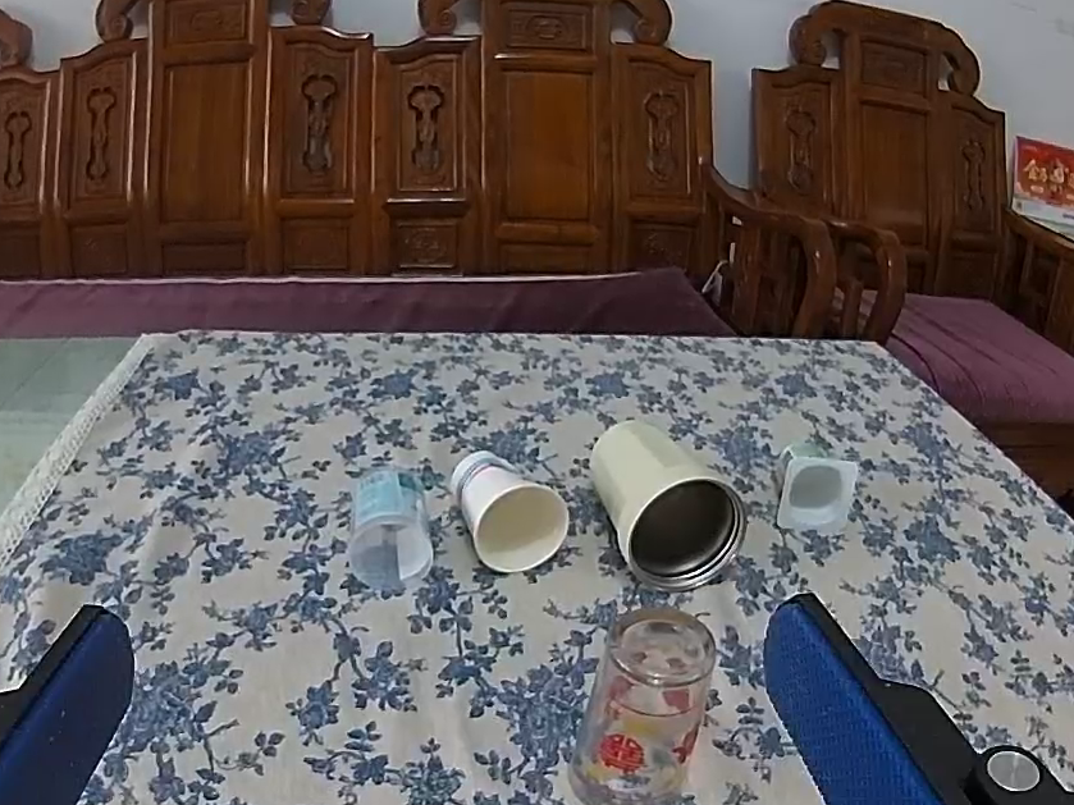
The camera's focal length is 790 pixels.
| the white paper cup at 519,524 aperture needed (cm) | 7 |
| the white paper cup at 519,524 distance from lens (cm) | 56 |
